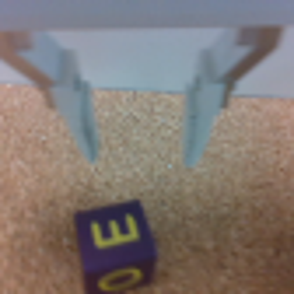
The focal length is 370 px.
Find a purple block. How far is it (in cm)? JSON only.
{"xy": [117, 253], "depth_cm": 17.4}
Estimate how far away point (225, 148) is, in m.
0.28
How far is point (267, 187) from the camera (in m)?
0.26
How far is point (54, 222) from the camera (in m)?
0.22
